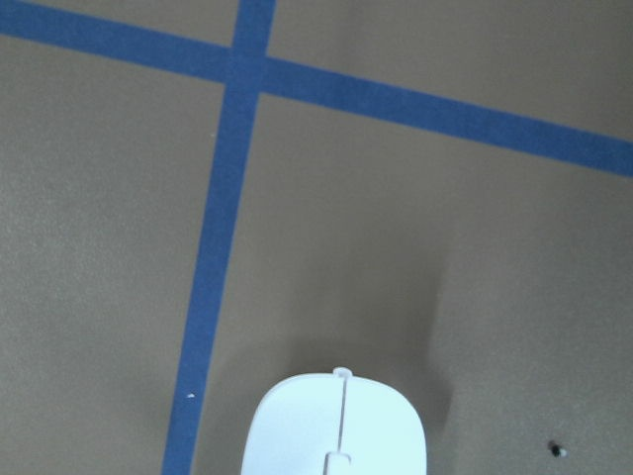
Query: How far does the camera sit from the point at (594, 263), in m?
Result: 0.151 m
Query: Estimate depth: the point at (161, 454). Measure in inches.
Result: 6.6 in
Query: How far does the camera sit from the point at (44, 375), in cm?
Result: 16.2 cm
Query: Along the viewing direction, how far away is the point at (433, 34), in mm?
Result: 134 mm
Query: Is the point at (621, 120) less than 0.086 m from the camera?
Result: no
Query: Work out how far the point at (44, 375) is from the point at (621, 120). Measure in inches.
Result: 8.2 in
